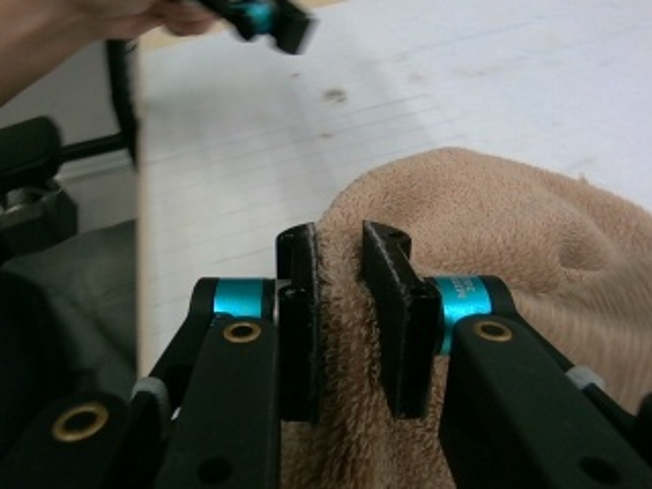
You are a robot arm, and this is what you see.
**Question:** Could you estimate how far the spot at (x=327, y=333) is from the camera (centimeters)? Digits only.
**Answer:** 10.5

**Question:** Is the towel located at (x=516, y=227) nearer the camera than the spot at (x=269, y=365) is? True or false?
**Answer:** False.

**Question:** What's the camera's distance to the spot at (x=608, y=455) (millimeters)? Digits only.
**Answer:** 50

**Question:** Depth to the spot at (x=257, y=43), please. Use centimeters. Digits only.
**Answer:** 45.9

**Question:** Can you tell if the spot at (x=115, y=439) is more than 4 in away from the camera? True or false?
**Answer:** False.

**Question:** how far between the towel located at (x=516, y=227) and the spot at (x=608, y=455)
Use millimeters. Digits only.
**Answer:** 132

